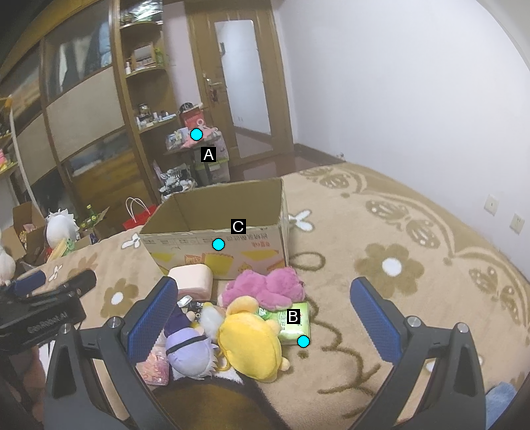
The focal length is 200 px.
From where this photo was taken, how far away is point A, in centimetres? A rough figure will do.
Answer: 119 cm
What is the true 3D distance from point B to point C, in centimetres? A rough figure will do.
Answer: 17 cm
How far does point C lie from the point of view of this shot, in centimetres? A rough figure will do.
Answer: 28 cm
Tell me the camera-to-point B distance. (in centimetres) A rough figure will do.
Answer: 22 cm
